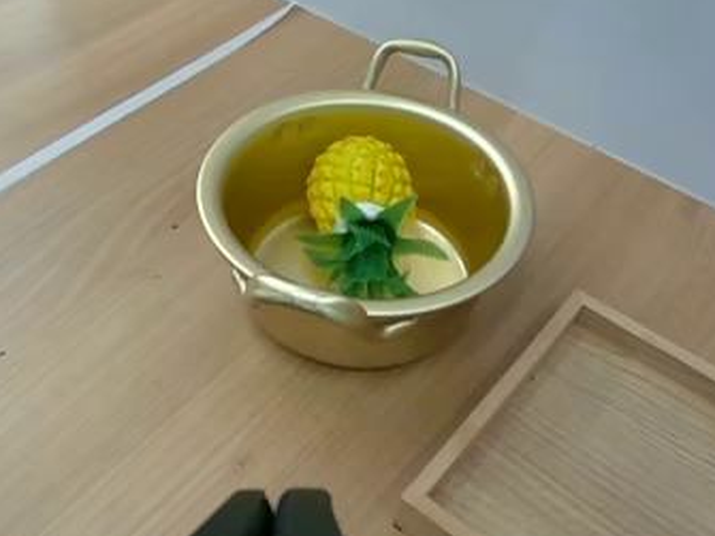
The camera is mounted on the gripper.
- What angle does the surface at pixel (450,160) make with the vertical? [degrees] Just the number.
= 11
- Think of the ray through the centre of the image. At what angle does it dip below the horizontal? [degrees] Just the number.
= 46
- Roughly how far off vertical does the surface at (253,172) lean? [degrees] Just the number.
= 12
